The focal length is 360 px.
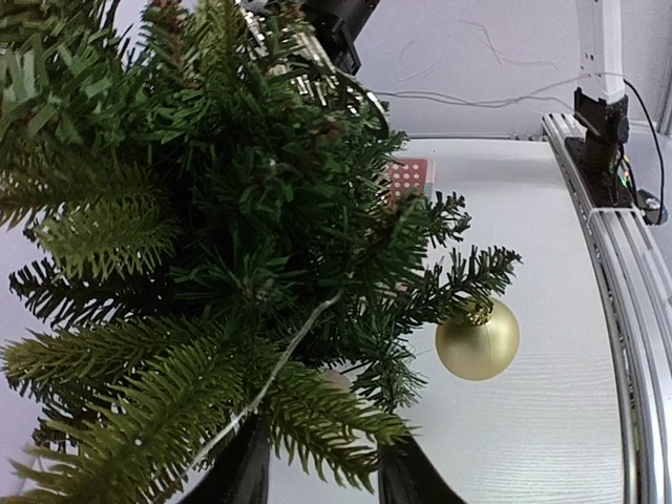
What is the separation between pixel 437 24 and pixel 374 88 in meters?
0.182

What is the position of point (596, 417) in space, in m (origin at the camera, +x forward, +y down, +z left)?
(0.257, 0.170, -0.269)

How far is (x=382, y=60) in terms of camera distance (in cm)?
62.0

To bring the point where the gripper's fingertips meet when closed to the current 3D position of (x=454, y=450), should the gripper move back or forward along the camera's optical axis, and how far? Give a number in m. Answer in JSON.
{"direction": "forward", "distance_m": 0.189}

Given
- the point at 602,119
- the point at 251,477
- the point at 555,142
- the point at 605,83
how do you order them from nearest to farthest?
the point at 251,477 < the point at 605,83 < the point at 602,119 < the point at 555,142

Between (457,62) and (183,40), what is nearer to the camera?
(183,40)

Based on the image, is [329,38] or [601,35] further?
[601,35]

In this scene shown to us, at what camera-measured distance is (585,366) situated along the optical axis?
0.298 m

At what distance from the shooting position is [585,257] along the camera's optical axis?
0.391 metres

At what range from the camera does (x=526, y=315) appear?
1.191 ft

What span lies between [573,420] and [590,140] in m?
0.429

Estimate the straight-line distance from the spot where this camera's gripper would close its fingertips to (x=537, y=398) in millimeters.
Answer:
307

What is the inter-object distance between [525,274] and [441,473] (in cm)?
26.0

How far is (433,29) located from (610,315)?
551mm

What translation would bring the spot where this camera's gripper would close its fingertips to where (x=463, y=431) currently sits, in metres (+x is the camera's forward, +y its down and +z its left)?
(0.201, 0.124, -0.131)

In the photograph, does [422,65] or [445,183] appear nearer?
[445,183]

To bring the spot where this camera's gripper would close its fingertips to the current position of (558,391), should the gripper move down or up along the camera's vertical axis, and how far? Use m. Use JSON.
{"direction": "down", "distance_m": 0.094}

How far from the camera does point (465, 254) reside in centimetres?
45.1

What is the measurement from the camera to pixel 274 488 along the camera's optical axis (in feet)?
0.955

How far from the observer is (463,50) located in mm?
570

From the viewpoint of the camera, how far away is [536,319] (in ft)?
1.166

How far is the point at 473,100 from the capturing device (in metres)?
0.635

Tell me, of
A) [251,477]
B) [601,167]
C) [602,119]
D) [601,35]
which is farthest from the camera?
[601,167]

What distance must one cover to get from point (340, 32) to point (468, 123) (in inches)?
21.08

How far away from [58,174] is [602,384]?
1.450ft

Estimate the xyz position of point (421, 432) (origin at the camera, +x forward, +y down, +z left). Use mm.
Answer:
(305, 179, -92)

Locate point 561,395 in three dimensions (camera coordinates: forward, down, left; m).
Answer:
(0.287, 0.151, -0.238)
